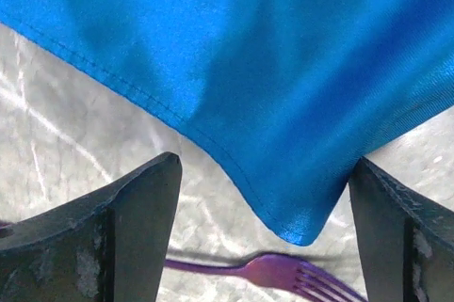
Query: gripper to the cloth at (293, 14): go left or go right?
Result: Right.
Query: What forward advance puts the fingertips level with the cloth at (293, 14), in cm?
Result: ~2.2 centimetres.
